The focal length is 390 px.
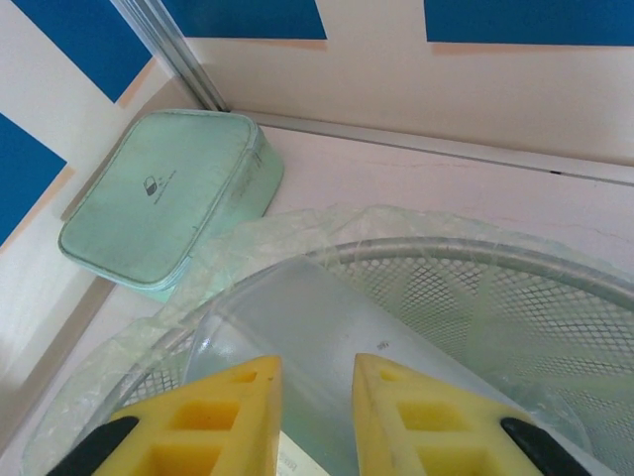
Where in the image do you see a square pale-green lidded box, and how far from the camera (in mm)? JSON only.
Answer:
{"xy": [168, 196], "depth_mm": 483}

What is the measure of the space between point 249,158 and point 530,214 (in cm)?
33.2

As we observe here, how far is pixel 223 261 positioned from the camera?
0.153 m

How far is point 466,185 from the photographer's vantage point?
0.462 meters

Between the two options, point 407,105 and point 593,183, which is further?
point 407,105

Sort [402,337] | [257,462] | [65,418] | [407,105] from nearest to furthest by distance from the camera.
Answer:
1. [257,462]
2. [402,337]
3. [65,418]
4. [407,105]

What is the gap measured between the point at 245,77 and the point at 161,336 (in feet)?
1.799

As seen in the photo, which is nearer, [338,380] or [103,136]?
[338,380]

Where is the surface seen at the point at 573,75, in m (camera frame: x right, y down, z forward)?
(0.250, -0.157, 0.373)

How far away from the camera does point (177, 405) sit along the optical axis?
68 mm

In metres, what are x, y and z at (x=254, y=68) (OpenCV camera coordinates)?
(-0.092, -0.254, 0.583)

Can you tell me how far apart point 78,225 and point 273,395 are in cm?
53.4

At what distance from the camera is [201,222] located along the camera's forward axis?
0.445 metres

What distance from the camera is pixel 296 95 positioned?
0.594m

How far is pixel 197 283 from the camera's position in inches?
6.02

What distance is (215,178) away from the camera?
18.51 inches

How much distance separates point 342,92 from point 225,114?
0.538ft

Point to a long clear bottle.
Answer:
(327, 327)

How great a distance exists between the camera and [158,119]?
0.567 metres
